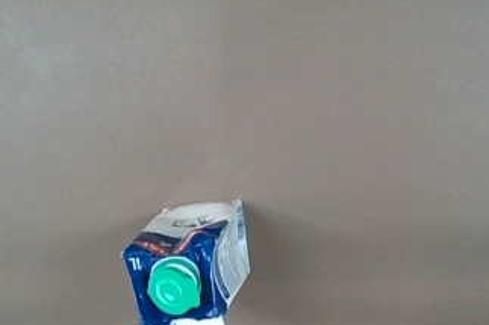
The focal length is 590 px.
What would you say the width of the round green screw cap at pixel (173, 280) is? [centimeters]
A grasp on the round green screw cap at pixel (173, 280) requires a jaw opening of about 3.3 centimeters.

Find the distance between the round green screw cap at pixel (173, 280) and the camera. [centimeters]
In camera coordinates, the round green screw cap at pixel (173, 280) has a depth of 36.6 centimeters.

